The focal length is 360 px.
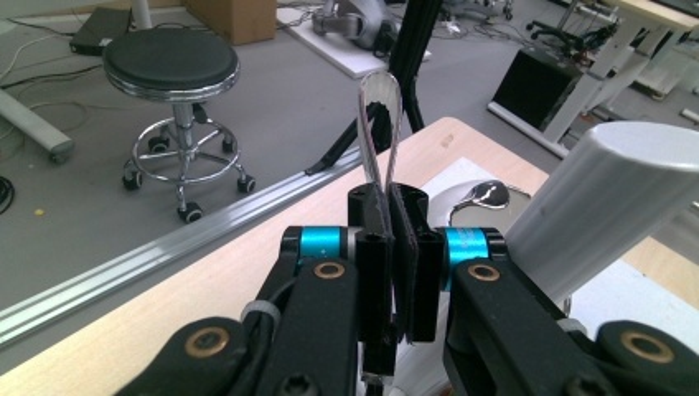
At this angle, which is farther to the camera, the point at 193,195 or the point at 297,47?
the point at 297,47

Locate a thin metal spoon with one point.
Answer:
(379, 99)

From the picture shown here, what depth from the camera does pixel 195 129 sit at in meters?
1.30

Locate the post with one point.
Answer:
(610, 198)

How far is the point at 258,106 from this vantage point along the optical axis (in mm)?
1618

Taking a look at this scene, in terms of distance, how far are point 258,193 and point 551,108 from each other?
151.2cm

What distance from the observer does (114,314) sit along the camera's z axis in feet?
0.93

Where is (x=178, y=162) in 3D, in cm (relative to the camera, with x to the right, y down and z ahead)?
(-58.6, -12.2, 122.2)

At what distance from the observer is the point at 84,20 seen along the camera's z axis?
1.81 meters

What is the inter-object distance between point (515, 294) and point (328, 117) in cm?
165.3

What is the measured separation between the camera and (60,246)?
3.158 ft

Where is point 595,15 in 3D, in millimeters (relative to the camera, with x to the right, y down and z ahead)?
(2175, -1611, 3134)

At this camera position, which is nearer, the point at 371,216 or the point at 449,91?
the point at 371,216

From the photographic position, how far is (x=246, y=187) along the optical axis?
1.22 metres

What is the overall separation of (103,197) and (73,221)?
11.0cm

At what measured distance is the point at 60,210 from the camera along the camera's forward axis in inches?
40.95

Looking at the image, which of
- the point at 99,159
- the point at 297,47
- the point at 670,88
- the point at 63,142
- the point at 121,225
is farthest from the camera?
the point at 670,88

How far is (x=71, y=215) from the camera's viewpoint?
40.78 inches

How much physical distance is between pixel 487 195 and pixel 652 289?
0.951ft
